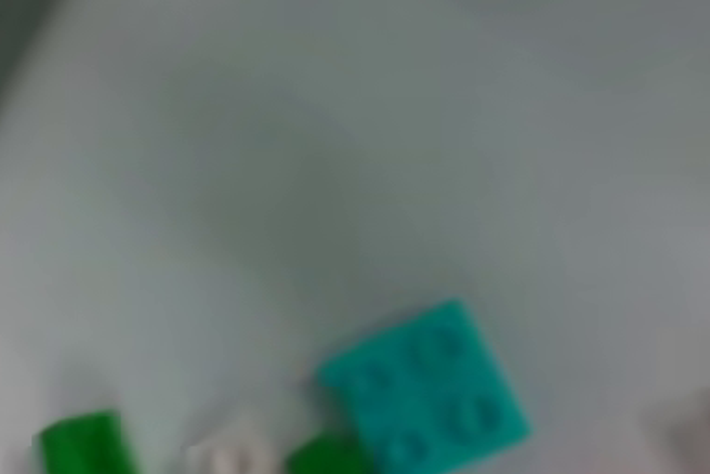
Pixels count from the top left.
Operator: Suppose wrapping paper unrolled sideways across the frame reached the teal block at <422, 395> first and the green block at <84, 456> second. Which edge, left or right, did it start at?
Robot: Right
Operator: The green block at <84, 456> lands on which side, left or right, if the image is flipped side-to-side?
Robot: Right
